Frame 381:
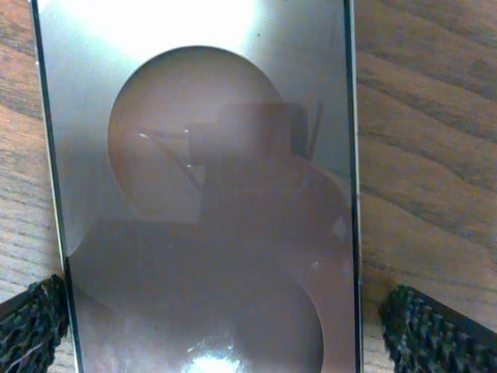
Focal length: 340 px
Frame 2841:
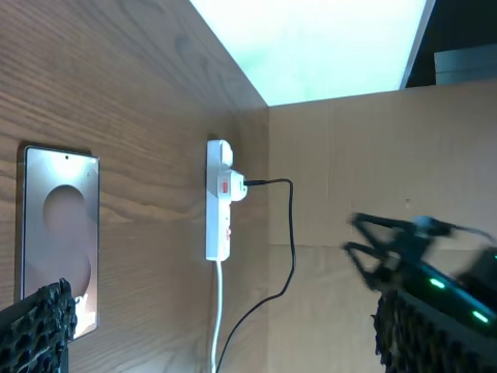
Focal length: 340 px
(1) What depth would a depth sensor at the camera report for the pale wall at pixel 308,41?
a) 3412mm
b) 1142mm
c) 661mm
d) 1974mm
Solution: c
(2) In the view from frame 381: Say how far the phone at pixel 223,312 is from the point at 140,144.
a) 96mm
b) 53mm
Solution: b
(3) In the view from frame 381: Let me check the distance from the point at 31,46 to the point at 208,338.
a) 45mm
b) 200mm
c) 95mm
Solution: c
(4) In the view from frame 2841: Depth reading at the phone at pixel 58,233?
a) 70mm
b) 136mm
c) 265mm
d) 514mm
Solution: c
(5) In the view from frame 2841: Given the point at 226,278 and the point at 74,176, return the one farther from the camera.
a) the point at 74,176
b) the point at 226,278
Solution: b
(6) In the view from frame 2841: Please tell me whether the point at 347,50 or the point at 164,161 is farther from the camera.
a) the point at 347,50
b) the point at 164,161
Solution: a
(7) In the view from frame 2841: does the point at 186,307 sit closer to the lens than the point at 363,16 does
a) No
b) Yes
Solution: b
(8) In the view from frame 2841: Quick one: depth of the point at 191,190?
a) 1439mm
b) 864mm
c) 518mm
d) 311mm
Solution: c
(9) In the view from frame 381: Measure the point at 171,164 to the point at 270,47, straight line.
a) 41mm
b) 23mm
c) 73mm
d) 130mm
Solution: a
